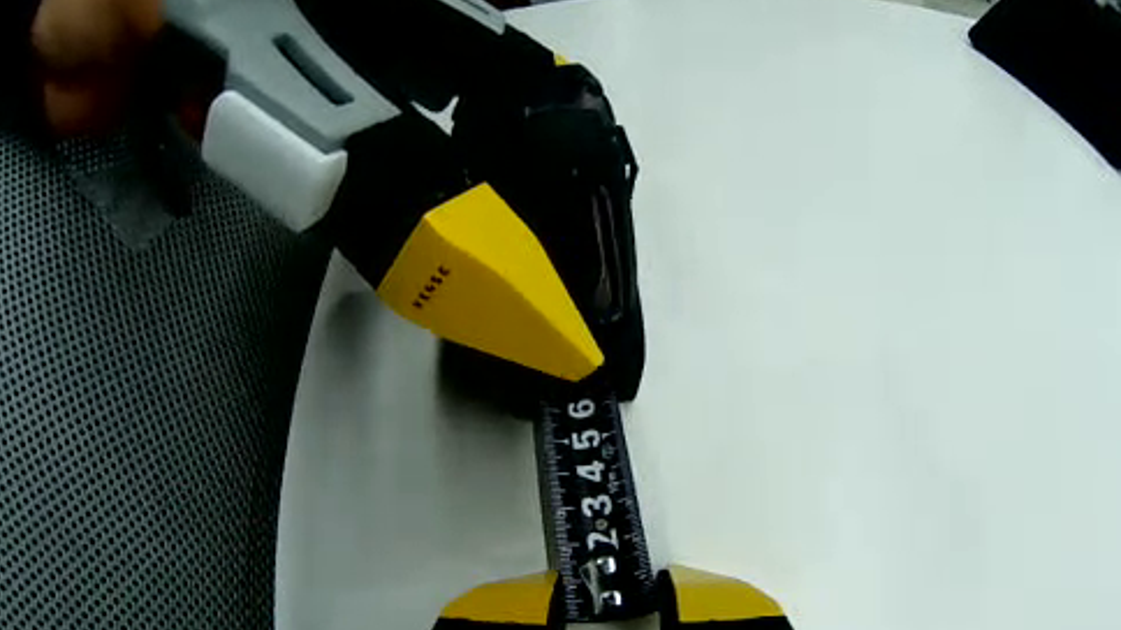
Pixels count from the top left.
width of the tape measure seen at (587,485)? Round it. Answer in a sentence.
=> A grasp on the tape measure seen at (587,485) requires a jaw opening of about 1 inch.
